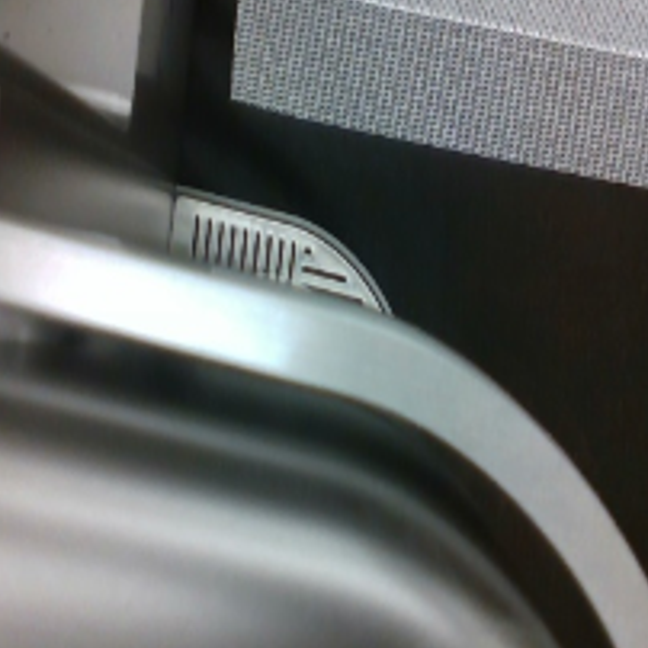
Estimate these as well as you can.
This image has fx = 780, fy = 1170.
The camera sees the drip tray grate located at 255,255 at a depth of 367mm.
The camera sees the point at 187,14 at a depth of 350mm.
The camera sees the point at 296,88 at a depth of 387mm.
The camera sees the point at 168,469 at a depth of 89mm.
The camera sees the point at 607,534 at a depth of 101mm.
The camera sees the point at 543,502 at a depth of 100mm.
